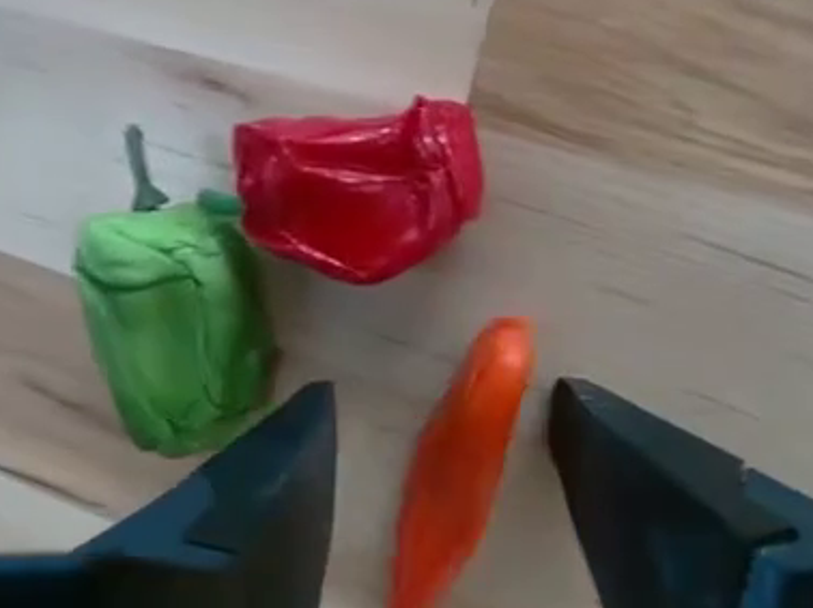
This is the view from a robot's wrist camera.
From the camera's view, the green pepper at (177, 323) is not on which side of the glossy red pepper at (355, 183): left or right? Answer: Right.
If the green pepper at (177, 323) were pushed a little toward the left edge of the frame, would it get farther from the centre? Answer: Yes.
